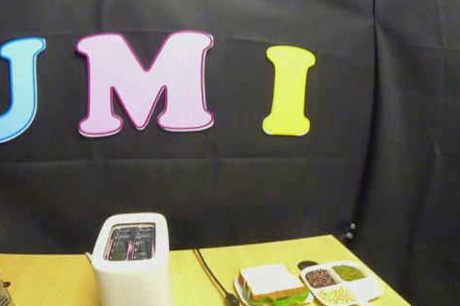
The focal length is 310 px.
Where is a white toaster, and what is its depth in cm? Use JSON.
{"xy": [131, 242], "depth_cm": 54.4}
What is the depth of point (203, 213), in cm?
91.8
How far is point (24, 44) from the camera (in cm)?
63.5
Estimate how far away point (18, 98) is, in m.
0.68
